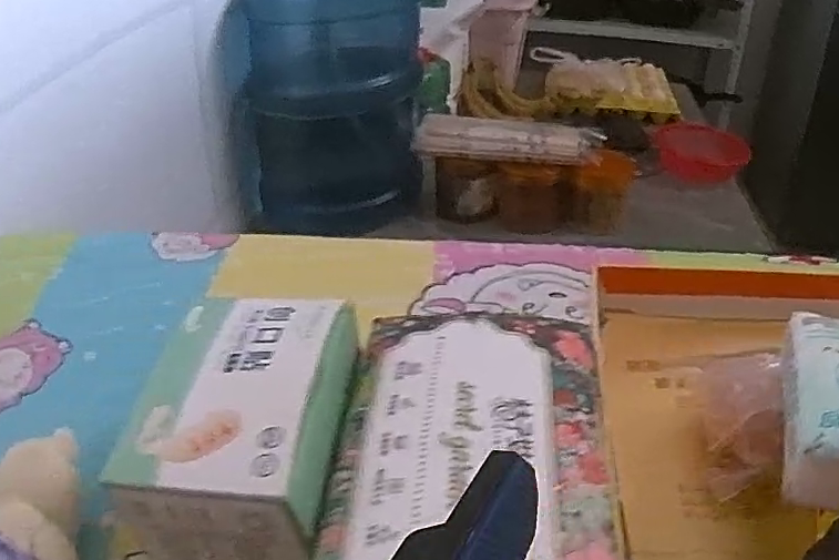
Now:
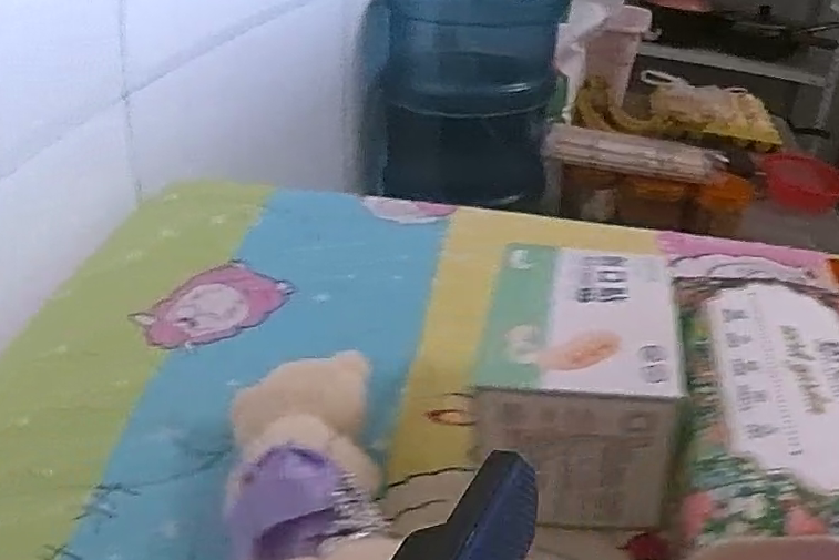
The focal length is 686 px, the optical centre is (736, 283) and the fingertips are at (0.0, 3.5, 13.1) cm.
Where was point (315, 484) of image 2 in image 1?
out of view
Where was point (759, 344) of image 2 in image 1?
[421, 410]
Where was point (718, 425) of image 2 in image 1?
[341, 524]
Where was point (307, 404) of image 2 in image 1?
[23, 490]
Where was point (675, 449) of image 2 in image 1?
[306, 549]
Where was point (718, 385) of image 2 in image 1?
[357, 469]
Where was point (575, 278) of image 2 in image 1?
[232, 341]
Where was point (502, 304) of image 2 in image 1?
[158, 378]
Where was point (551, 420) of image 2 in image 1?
[176, 518]
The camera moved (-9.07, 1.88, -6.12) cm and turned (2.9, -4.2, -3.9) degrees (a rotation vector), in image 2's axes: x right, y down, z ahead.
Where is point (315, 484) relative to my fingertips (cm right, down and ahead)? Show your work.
Same point in image 1: out of view, so can't triangulate
Depth by eye: about 16.8 cm
Right of the camera: about -12.4 cm
Down from the camera: about 5.9 cm
From the fingertips = (right, down, depth) - fingertips = (-12.4, 5.9, 16.8) - (0.0, 3.5, 13.1) = (-12.4, 2.4, 3.7) cm
Between the fingers? no
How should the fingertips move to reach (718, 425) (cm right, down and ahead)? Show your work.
Same point in image 1: (341, 524)
Lens distortion: too large to triangulate
Depth by eye: about 21.4 cm
Right of the camera = (x - centre x) * depth / focal length = (718 - 736) * 21.4 / 686 = -0.6 cm
Down from the camera = (y - centre y) * depth / focal length = (425 - 283) * 21.4 / 686 = 4.4 cm
From the fingertips = (right, down, depth) - fingertips = (-0.6, 4.4, 21.4) - (0.0, 3.5, 13.1) = (-0.6, 0.9, 8.3) cm
Between the fingers? no
